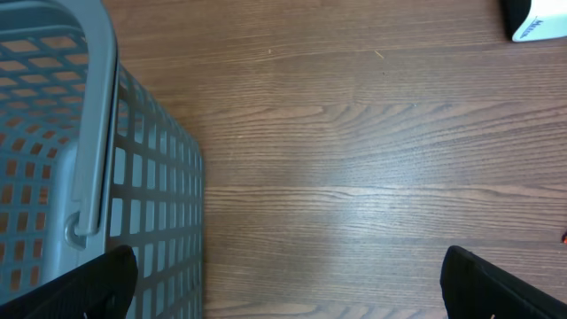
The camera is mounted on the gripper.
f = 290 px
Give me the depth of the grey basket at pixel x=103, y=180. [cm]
About 16.1 cm.
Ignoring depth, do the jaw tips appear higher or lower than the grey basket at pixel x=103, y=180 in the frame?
Lower.
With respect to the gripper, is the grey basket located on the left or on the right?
Left.
